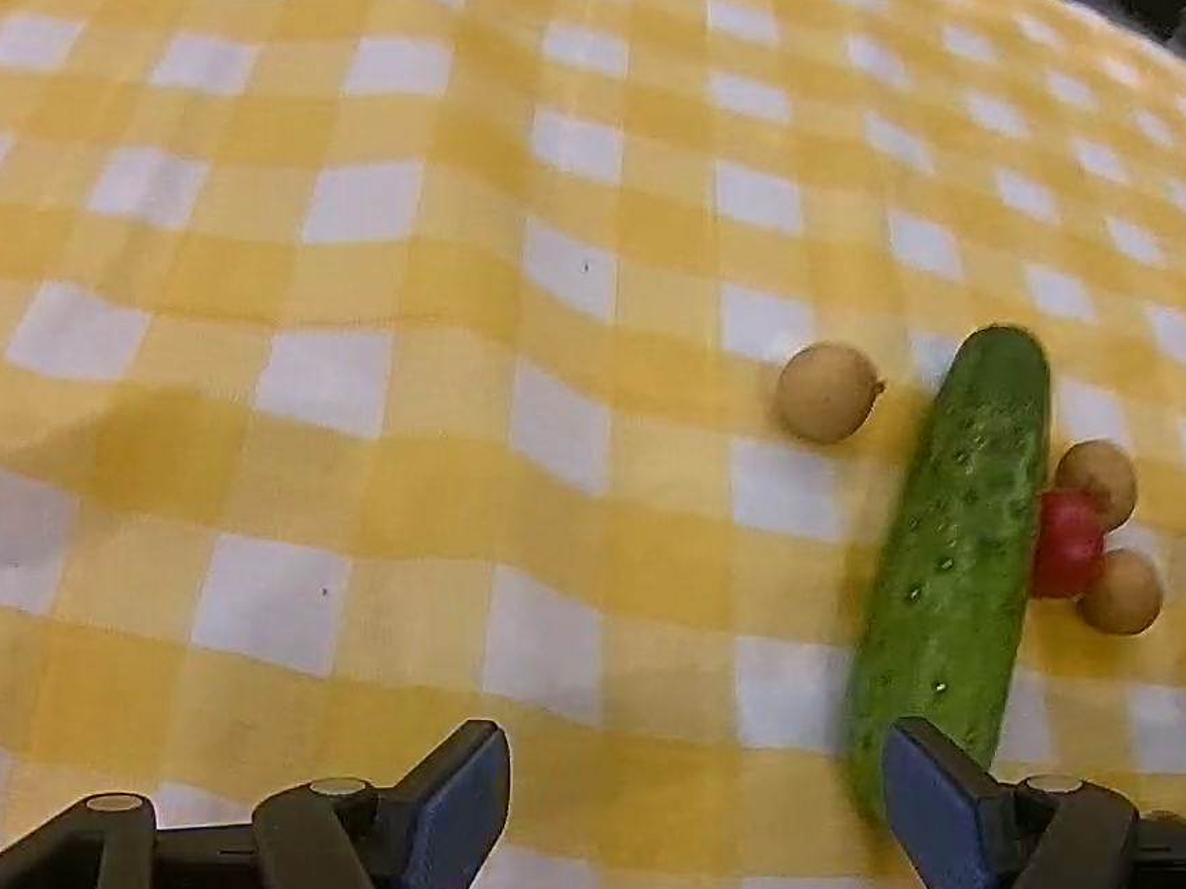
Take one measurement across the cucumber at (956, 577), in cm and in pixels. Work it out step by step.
Real size ≈ 3.7 cm
Edges: (875, 562), (1026, 591)
Apparent size = sqrt((1026 - 875)^2 + (591 - 562)^2) = 154 px
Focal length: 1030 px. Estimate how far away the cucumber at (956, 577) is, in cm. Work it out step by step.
Distance from the camera = focal length * real size / apparent size = 1030 * 3.7 / 154 = 24.7 cm
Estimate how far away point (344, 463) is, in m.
0.216
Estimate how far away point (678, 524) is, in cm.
24.5
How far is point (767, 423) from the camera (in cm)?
27.2
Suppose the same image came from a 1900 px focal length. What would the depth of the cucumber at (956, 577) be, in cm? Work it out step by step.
Distance from the camera = focal length * real size / apparent size = 1900 * 3.7 / 154 = 45.6 cm
